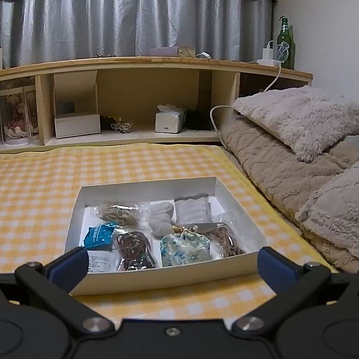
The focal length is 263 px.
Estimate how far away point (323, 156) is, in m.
0.581
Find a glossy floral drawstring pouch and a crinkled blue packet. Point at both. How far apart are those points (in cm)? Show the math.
Glossy floral drawstring pouch: at (185, 248), depth ~ 39.5 cm
Crinkled blue packet: at (99, 237), depth ~ 44.1 cm
Offset across the image ~ 14.9 cm
Depth offset = 44.1 - 39.5 = 4.6 cm
Total distance = sqrt(offset across the image**2 + depth offset**2) = sqrt(14.9**2 + 4.6**2) = 15.6 cm
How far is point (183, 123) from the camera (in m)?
1.030
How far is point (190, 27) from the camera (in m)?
1.057
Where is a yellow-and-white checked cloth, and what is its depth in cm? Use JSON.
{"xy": [11, 200], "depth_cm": 55.8}
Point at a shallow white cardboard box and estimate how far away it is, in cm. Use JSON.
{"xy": [169, 272], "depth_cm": 34.7}
